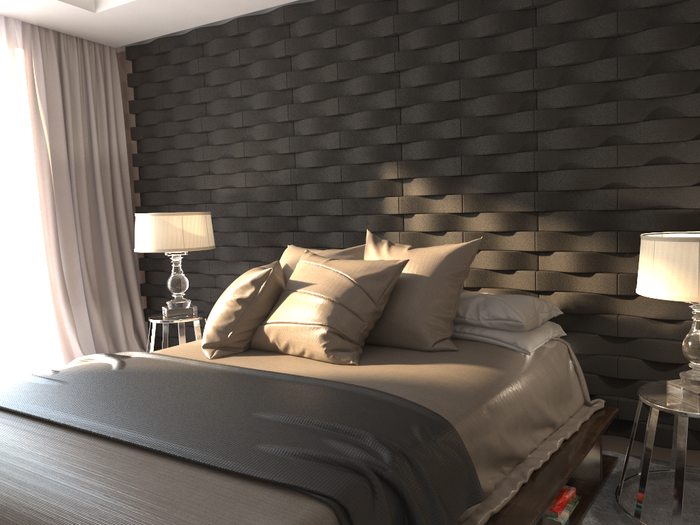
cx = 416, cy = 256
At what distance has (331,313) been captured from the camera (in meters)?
2.42

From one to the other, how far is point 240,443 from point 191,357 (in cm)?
111

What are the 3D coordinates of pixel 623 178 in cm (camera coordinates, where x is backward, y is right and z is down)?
(-281, 97, -36)

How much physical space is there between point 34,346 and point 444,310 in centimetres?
303

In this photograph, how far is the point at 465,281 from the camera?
10.6 feet

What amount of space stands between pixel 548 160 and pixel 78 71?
3435 millimetres

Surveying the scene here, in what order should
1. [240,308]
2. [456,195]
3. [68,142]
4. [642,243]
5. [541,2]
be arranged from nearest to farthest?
[642,243]
[240,308]
[541,2]
[456,195]
[68,142]

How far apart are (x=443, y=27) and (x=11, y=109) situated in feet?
9.35

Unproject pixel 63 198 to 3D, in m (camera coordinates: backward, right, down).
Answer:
(-4.15, -2.43, -0.40)

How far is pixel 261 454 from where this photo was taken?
5.01 feet

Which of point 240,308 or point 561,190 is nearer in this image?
point 240,308

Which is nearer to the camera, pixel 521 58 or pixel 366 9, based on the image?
pixel 521 58

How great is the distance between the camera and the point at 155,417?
1793mm

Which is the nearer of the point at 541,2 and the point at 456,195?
the point at 541,2

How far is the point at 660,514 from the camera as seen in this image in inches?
93.5

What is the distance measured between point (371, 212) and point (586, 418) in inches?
65.4

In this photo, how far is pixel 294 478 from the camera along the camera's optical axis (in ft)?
4.67

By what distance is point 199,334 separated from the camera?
362 centimetres

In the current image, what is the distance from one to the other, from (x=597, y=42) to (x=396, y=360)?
68.2 inches

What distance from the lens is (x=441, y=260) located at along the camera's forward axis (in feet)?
8.69

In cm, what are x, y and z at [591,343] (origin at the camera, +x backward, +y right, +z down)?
(-291, 85, 42)

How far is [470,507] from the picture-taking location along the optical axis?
5.92ft

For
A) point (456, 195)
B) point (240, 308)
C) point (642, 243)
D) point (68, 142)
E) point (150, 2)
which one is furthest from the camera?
point (68, 142)
